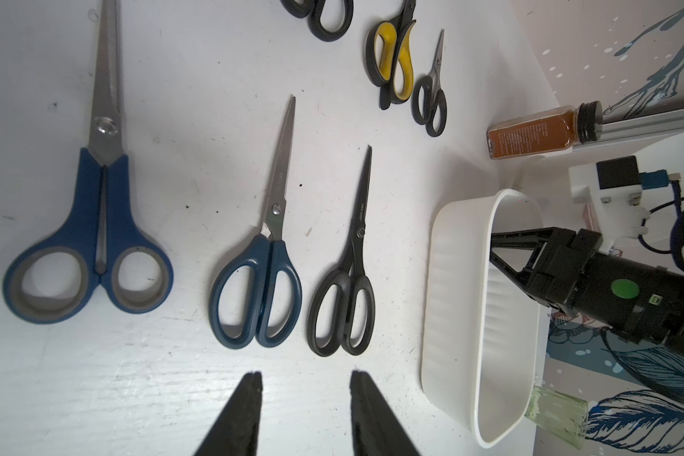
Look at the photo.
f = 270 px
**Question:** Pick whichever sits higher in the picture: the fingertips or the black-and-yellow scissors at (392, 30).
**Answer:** In the picture, the black-and-yellow scissors at (392, 30) appears higher than the fingertips.

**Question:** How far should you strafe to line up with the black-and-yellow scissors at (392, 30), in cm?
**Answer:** With respect to the gripper tips, the lateral displacement of the black-and-yellow scissors at (392, 30) is 7.8 cm right.

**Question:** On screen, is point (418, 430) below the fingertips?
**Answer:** Yes.

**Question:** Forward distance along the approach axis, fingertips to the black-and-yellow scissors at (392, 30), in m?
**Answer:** Projected onto the approach axis, the distance from the fingertips to the black-and-yellow scissors at (392, 30) comes to 0.235 m.

